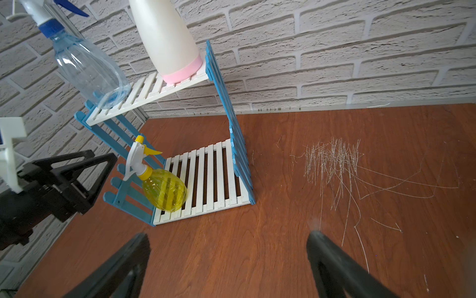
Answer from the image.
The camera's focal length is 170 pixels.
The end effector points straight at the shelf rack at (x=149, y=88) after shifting 17 cm left and 3 cm up.
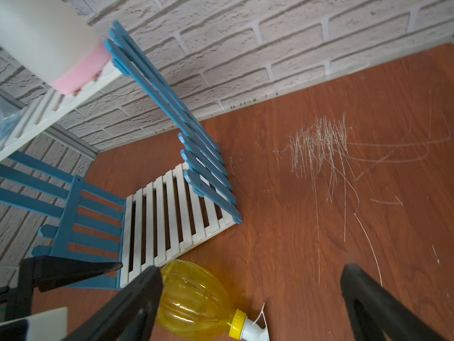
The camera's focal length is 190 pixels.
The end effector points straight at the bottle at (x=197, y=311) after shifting 8 cm left and 20 cm down.
